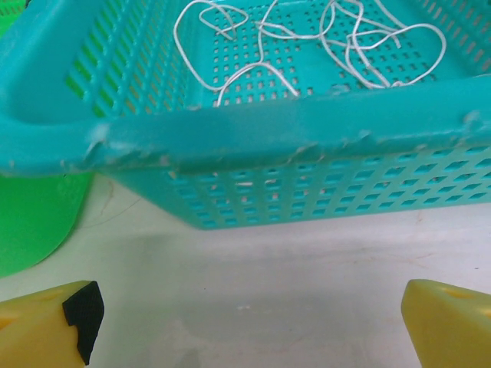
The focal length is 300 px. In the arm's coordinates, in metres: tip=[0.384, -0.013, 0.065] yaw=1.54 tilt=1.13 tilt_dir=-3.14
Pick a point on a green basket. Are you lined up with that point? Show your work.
Green basket: at (31, 222)
Where the gripper would land, going straight down: (261, 333)
Gap right in the image ≈ -0.102 m
Gap up in the image ≈ 0.041 m
Image right, in the arm's axes = (cos(yaw), sin(yaw)) = (cos(1.54), sin(1.54)) = (0.031, 1.000)
Image up, in the arm's axes = (-sin(yaw), cos(yaw)) = (-1.000, 0.031)
Move = gap right × image right + gap up × image up = -0.102 × (0.031, 1.000) + 0.041 × (-1.000, 0.031) = (-0.044, -0.101) m
Goal = tip + move = (0.384, -0.013) + (-0.044, -0.101) = (0.340, -0.114) m
Distance to move = √((-0.044)² + (-0.101)²) = 0.110 m
Lined up (within 0.02 m)? 0.110 ≥ 0.02, so no
